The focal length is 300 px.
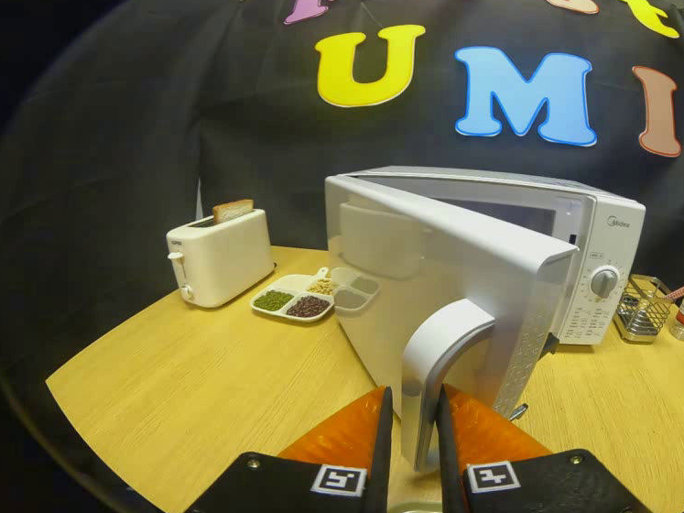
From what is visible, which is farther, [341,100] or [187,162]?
[187,162]

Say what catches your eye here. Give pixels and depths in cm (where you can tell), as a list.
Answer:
- divided food tray (299, 299): 53.2 cm
- wire basket (643, 307)
- white toaster (220, 257): 51.5 cm
- wooden table (185, 387): 32.3 cm
- white microwave (592, 245): 25.0 cm

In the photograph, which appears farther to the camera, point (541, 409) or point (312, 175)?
point (312, 175)

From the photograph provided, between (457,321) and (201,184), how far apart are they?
1.02 m

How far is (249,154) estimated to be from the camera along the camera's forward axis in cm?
83.9

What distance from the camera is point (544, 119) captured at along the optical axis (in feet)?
1.64

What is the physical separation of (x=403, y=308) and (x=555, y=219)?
8.85 inches

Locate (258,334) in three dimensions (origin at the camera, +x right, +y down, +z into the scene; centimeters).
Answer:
(-13.4, 13.4, 44.0)

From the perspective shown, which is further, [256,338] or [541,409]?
[256,338]

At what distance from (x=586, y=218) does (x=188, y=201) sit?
1.02 metres

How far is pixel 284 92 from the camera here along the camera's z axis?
74.4cm

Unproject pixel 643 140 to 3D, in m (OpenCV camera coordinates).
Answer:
(0.665, -0.341, 0.374)

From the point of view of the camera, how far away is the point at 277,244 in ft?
2.96

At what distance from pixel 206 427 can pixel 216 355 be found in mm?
142

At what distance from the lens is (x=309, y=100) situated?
72.7 cm

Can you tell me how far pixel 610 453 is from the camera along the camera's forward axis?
133 millimetres

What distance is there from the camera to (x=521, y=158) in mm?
561

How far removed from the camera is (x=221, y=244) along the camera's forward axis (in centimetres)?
51.4
